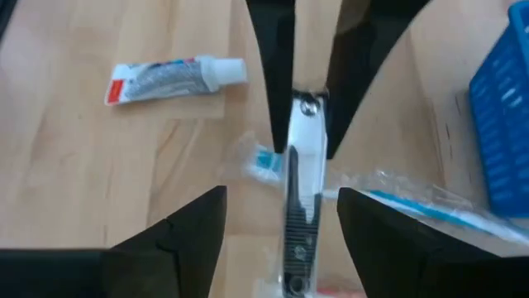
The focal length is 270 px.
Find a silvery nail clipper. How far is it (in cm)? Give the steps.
Location: (306, 152)
Opposite edges: (286, 193), (322, 195)
Span in the image = √((322 - 286)² + (195 - 193)²) = 36 px
Physical span ≈ 1.3 cm
Depth = focal length × physical span / span in the image = 270 × 1.3 / 36 = 9.8 cm
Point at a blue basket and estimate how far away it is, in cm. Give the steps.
Location: (500, 79)
Opposite edges: (499, 38), (499, 214)
Span in the image = 214 - 38 = 176 px
Physical span ≈ 9.7 cm
Depth = focal length × physical span / span in the image = 270 × 9.7 / 176 = 14.9 cm
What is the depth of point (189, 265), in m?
0.067
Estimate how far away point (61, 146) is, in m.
0.187
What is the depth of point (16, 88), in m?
0.206
